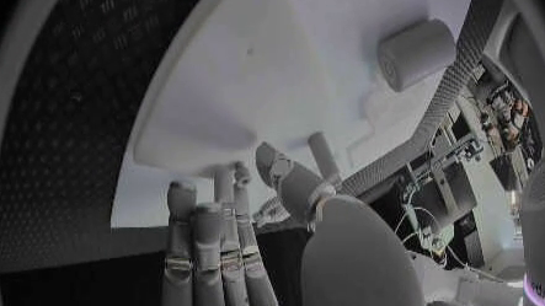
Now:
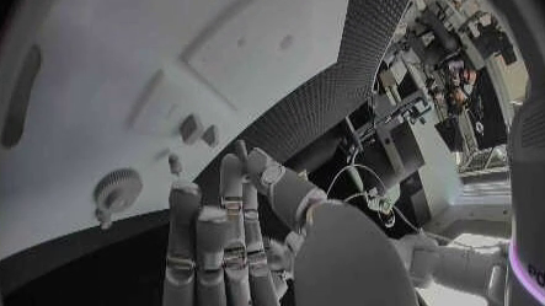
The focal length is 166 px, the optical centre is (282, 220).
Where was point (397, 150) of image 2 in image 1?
[451, 190]
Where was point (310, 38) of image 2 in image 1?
[400, 132]
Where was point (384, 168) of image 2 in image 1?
[438, 208]
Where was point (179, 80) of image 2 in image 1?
[340, 155]
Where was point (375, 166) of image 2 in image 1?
[431, 206]
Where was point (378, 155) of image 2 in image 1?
[433, 196]
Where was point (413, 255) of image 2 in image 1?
[459, 285]
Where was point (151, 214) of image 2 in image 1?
[266, 224]
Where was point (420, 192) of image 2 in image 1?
[474, 233]
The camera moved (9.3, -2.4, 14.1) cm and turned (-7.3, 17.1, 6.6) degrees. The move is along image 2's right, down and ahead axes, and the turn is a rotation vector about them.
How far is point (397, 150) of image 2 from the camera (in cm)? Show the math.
In image 1: (451, 190)
Lens distortion: too large to triangulate
Depth by eye ≈ 102.2 cm
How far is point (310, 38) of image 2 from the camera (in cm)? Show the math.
In image 1: (400, 132)
Lens distortion: too large to triangulate
Depth by eye ≈ 14.4 cm
